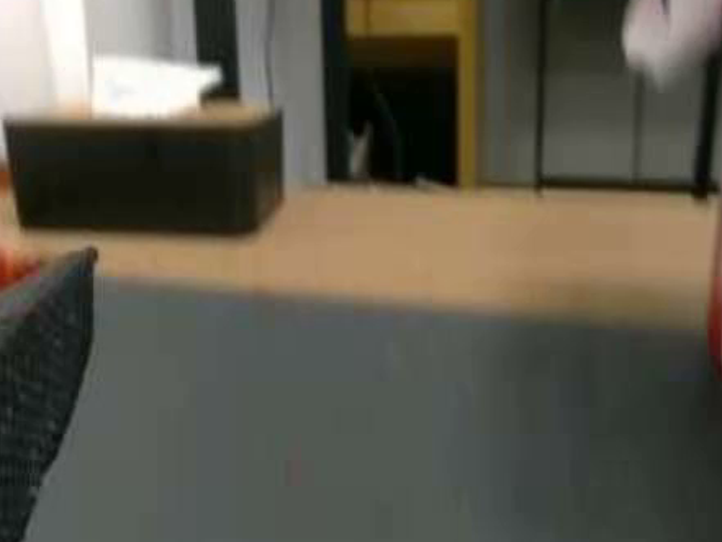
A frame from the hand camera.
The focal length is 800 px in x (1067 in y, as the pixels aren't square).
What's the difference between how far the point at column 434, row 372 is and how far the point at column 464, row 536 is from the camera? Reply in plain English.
Around 123 millimeters, I think.
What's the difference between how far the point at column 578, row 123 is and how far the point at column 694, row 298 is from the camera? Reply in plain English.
Around 2227 millimeters, I think.
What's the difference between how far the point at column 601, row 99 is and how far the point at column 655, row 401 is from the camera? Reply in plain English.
Around 2296 millimeters, I think.
